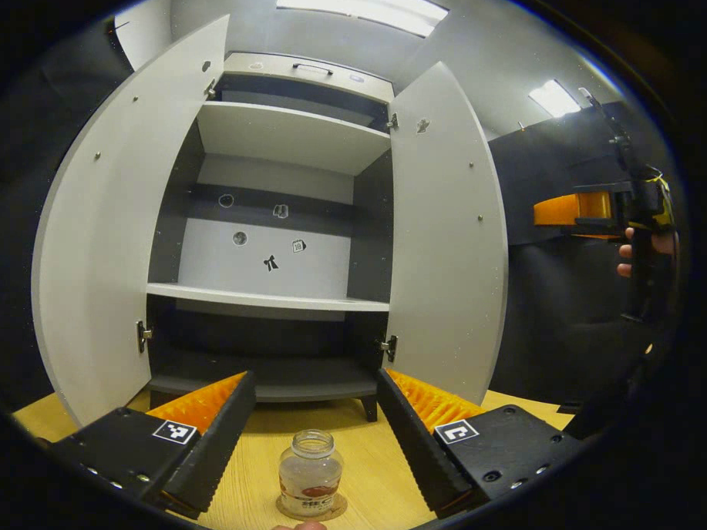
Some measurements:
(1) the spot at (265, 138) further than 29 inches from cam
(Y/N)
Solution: N
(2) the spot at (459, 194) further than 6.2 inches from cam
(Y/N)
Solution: Y
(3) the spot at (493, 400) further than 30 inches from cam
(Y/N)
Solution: N
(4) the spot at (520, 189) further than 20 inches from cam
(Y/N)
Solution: Y
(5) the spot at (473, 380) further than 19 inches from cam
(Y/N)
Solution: N
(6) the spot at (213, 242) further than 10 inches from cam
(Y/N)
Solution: Y
